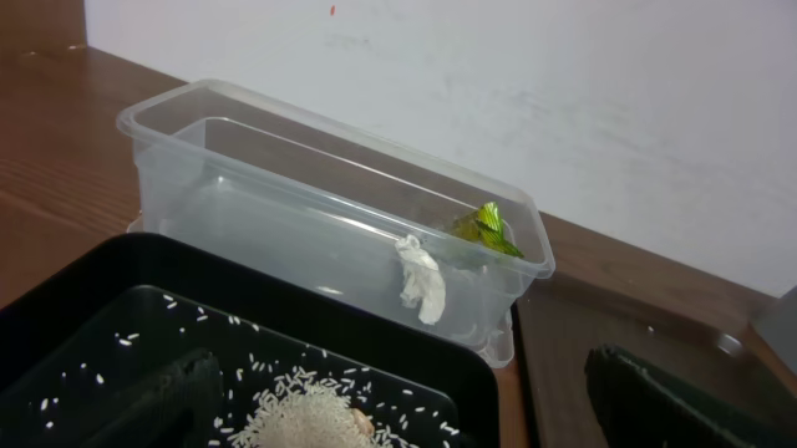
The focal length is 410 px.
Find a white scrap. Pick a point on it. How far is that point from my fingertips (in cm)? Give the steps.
Where the fingertips would meet: pixel (398, 368), depth ~ 9.5 cm
White scrap: pixel (425, 285), depth ~ 29.7 cm
Ahead = object depth - fingertip depth = 29.7 - 9.5 = 20.2 cm
Right of the fingertips ~ 1.8 cm
Down from the fingertips ~ 1.1 cm
Straight-line distance = sqrt(ahead**2 + right**2 + down**2) = sqrt(20.2**2 + 1.8**2 + 1.1**2) = 20.3 cm
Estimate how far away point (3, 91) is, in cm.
42.6
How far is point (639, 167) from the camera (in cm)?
56.5
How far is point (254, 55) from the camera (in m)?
0.558
